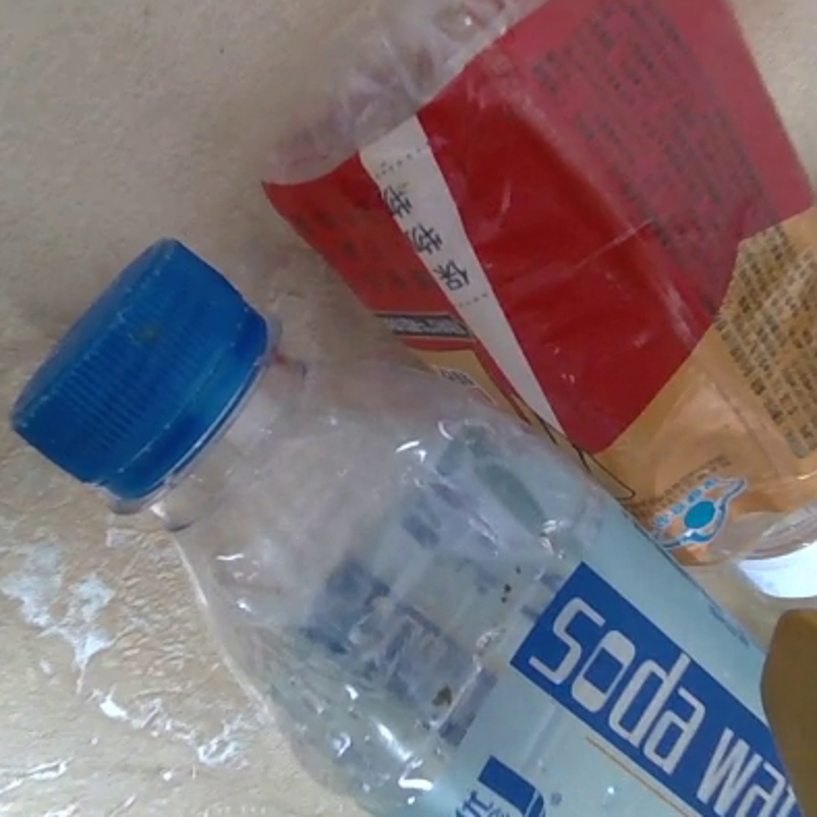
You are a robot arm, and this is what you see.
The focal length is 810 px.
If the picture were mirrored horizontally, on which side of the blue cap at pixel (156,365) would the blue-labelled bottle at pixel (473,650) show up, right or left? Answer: Left.
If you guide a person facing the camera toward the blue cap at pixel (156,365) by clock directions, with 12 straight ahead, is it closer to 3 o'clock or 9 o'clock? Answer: 3 o'clock.
